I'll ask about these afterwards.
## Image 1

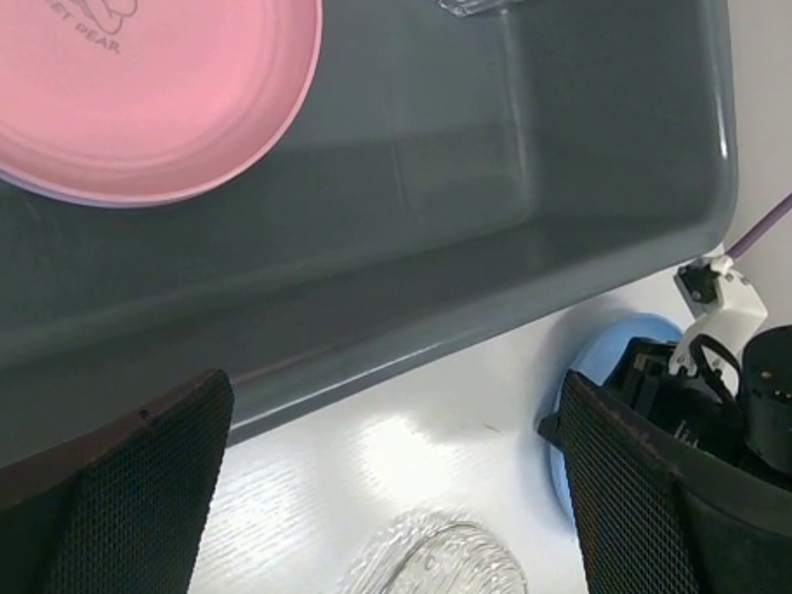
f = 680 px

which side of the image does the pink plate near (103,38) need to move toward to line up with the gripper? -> right
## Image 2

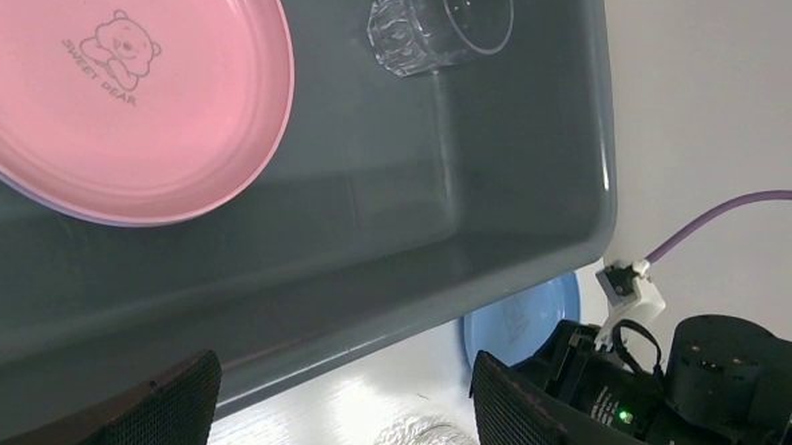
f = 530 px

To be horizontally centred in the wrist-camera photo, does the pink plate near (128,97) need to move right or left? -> right
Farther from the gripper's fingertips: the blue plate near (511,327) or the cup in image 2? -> blue plate
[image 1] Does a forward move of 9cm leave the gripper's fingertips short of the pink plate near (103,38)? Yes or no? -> Yes.
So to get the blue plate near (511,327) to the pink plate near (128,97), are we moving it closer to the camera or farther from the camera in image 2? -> closer
